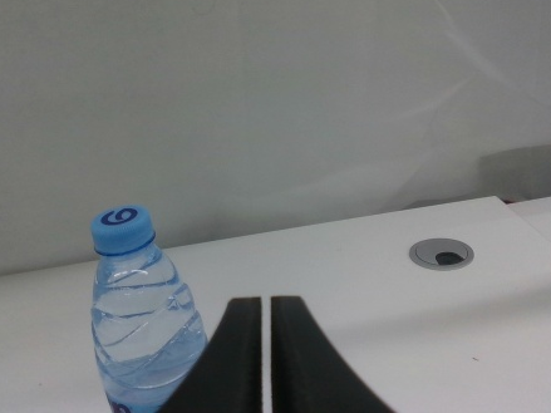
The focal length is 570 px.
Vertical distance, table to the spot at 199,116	6 inches
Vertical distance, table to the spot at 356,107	5 inches
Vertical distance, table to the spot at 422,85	5 inches
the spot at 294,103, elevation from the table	6 inches
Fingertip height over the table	8 inches
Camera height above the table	10 inches
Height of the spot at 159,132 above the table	5 inches
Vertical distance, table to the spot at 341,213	0 inches
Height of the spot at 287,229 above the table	0 inches
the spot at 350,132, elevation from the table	4 inches
